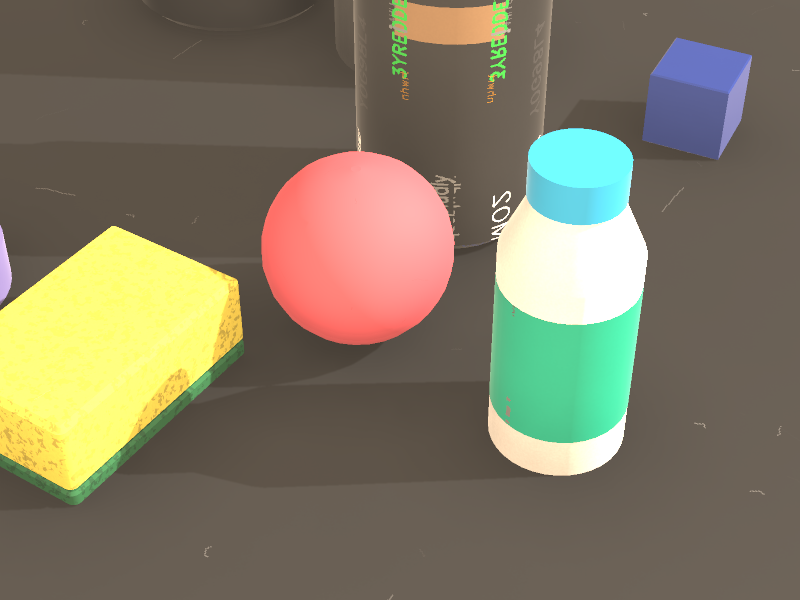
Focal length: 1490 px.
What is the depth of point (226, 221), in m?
0.58
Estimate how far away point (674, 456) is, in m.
0.49
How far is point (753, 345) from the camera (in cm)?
52.7
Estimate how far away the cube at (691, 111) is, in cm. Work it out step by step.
Real size ~ 4.5 cm
Edges: (683, 150), (707, 45)
Apparent size = sqrt((707 - 683)**2 + (150 - 45)**2) = 108 px
Depth = focal length * real size / apparent size = 1490 * 4.5 / 108 = 62.1 cm
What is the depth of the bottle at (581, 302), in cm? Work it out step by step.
Real size ~ 4.4 cm
Edges: (494, 295), (640, 308)
Apparent size = sqrt((640 - 494)**2 + (308 - 295)**2) = 147 px
Depth = focal length * real size / apparent size = 1490 * 4.4 / 147 = 44.6 cm
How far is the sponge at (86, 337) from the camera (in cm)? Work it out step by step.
Real size ~ 6.4 cm
Edges: (36, 283), (165, 424)
Apparent size = sqrt((165 - 36)**2 + (424 - 283)**2) = 191 px
Depth = focal length * real size / apparent size = 1490 * 6.4 / 191 = 49.9 cm
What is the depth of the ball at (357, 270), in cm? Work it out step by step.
Real size ~ 6.5 cm
Edges: (357, 151), (357, 344)
Apparent size = 344 - 151 = 193 px
Depth = focal length * real size / apparent size = 1490 * 6.5 / 193 = 50.2 cm
